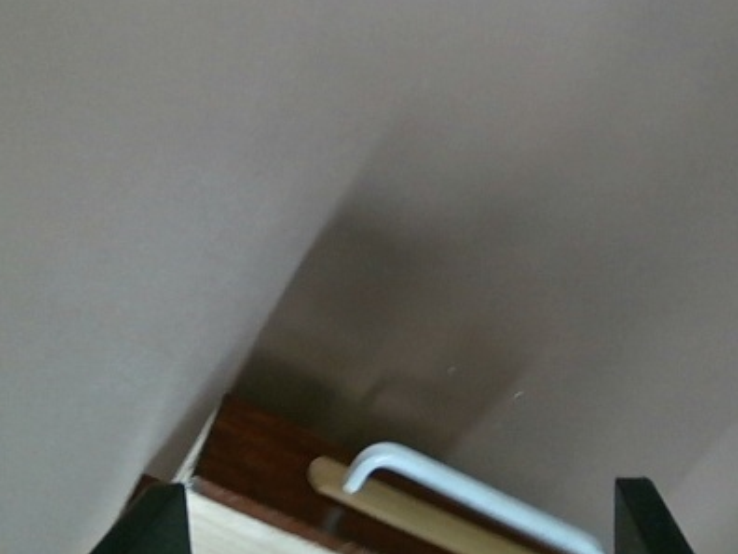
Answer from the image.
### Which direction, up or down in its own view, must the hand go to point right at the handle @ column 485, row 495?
down

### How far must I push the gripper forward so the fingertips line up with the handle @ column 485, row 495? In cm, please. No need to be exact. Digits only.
23

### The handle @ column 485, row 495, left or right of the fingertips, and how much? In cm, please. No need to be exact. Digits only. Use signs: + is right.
3

